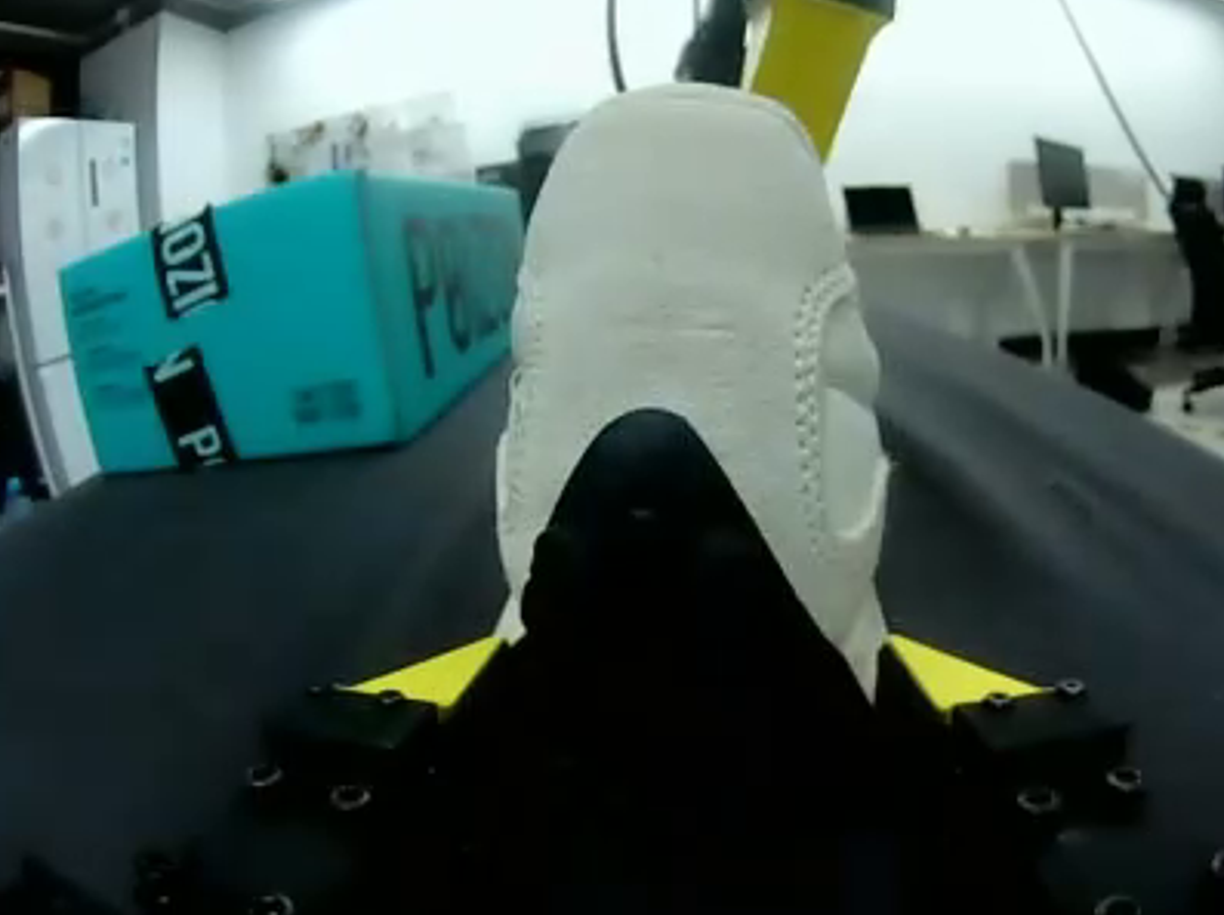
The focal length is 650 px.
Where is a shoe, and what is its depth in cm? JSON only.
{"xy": [685, 281], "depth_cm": 9.3}
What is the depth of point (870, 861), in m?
0.086
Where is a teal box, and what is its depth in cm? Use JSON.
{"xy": [309, 315], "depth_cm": 31.3}
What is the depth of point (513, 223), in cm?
63.2
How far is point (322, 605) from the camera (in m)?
0.183
